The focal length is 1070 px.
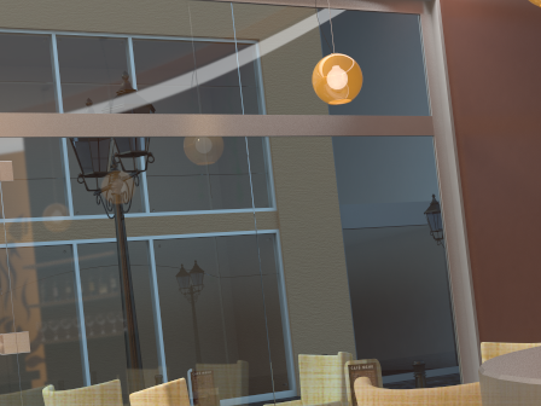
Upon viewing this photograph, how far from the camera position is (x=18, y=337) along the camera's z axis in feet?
20.2

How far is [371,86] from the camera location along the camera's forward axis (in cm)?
764

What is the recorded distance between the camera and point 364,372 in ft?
17.1

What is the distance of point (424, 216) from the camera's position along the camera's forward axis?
768 centimetres

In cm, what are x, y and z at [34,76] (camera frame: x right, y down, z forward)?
(-140, -75, 647)

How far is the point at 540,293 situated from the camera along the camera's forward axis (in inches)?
279

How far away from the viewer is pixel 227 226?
272 inches

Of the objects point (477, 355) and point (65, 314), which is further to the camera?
point (477, 355)

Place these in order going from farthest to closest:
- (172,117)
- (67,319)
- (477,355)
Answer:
1. (477,355)
2. (172,117)
3. (67,319)

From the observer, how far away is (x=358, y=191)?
24.4 ft

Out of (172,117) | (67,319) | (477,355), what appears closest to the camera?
(67,319)

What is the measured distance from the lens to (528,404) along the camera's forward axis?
3.70 ft

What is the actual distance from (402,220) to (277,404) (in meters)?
1.64

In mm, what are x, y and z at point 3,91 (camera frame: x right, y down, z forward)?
(-1564, -648, 6365)

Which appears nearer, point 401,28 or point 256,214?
point 256,214

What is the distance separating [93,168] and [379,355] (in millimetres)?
2346

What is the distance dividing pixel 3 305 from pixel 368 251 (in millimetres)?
2560

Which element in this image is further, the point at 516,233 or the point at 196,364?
the point at 516,233

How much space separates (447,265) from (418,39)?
1663 millimetres

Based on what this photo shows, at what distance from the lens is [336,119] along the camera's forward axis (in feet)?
24.4

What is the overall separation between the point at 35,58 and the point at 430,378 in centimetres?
343

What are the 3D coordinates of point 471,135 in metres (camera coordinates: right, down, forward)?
(1.43, -0.47, 7.66)

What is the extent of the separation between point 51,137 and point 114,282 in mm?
941
